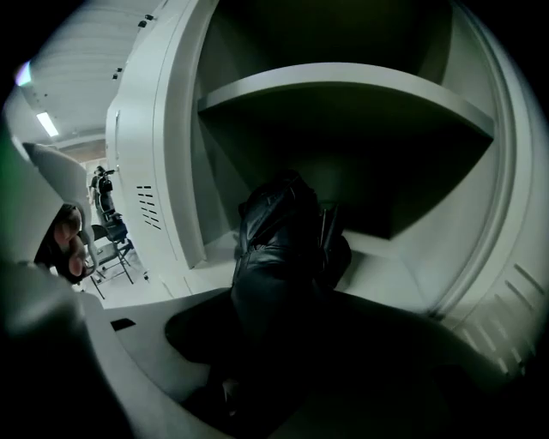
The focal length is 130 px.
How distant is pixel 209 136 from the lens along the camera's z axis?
0.151 m

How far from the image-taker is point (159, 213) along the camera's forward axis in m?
0.124

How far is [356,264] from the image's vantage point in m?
0.169

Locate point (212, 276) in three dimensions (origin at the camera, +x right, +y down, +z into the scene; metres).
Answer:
(-0.072, 0.064, 0.135)

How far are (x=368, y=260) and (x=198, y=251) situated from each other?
0.811 ft

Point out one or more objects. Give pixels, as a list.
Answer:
- black leather bag [279, 249]

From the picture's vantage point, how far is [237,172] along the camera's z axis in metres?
0.223

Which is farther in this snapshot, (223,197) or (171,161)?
(223,197)

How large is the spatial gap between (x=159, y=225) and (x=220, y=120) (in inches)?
6.70

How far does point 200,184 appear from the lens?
161mm

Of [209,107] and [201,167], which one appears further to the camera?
[201,167]

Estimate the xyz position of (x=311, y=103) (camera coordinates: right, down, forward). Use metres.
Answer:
(0.041, -0.132, 0.112)

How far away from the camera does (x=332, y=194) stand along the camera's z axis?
1.379 feet

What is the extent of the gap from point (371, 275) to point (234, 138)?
298 millimetres

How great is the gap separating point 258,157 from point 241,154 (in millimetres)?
62

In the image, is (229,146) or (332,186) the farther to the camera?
(332,186)

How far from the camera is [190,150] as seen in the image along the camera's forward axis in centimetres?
10.5

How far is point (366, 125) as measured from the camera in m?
0.145
